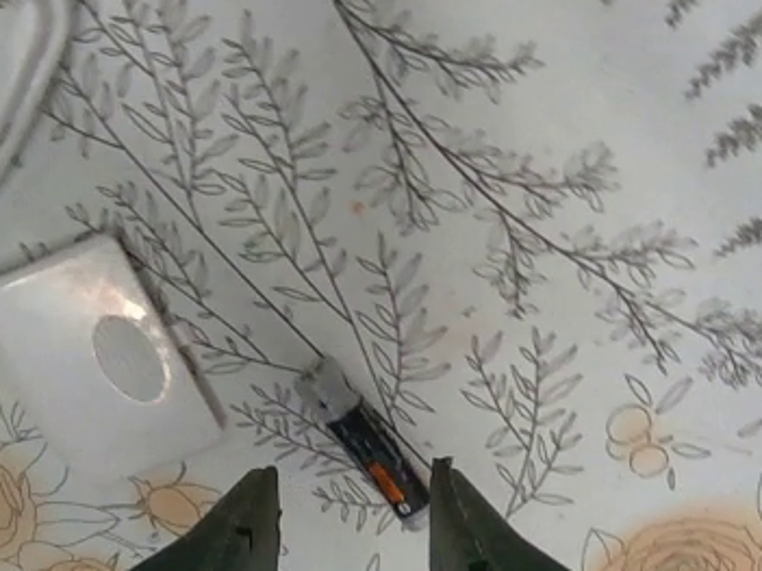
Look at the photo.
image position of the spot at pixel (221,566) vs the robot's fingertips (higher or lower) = lower
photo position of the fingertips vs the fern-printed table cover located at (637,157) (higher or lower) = lower
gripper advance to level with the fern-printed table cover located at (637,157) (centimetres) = 4.5
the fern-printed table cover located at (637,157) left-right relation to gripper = right
